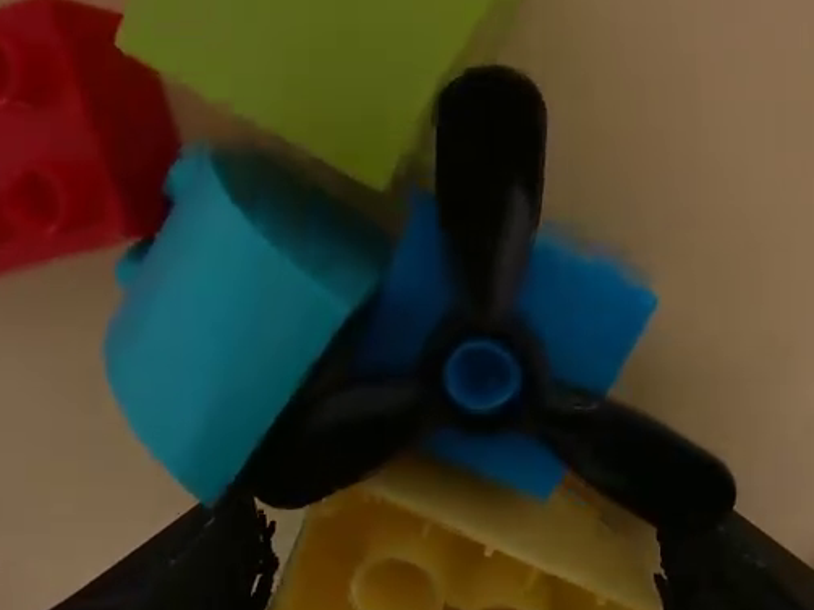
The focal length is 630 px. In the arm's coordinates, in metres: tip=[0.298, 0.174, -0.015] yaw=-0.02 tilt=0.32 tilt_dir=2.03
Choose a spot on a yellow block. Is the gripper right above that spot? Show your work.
Yellow block: at (449, 557)
Going straight down, the gripper lands at: (455, 516)
Error right in the picture ~ 0.001 m
Error up in the picture ~ 0.001 m
Picture right, in the arm's axes = (cos(yaw), sin(yaw)) = (cos(-0.02), sin(-0.02)) = (1.000, -0.020)
Picture up, in the arm's axes = (-sin(yaw), cos(yaw)) = (0.020, 1.000)
Move = error right * picture right + error up * picture up = 0.001 * (1.000, -0.020) + 0.001 * (0.020, 1.000) = (0.001, 0.001) m
Goal = tip + move = (0.298, 0.174) + (0.001, 0.001) = (0.299, 0.175) m
Length of the move = sqrt(0.001**2 + 0.001**2) = 0.001 m
Lined up (within 0.02 m)? 0.001 < 0.02, so yes
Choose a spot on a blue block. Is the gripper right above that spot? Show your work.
Blue block: at (593, 313)
Going straight down, the gripper lands at: (455, 516)
Error right in the picture ~ 0.018 m
Error up in the picture ~ 0.033 m
Picture right, in the arm's axes = (cos(yaw), sin(yaw)) = (cos(-0.02), sin(-0.02)) = (1.000, -0.020)
Picture up, in the arm's axes = (-sin(yaw), cos(yaw)) = (0.020, 1.000)
Move = error right * picture right + error up * picture up = 0.018 * (1.000, -0.020) + 0.033 * (0.020, 1.000) = (0.019, 0.033) m
Goal = tip + move = (0.298, 0.174) + (0.019, 0.033) = (0.317, 0.207) m
Length of the move = sqrt(0.019**2 + 0.033**2) = 0.038 m
Lined up (within 0.02 m)? 0.038 >= 0.02, so no
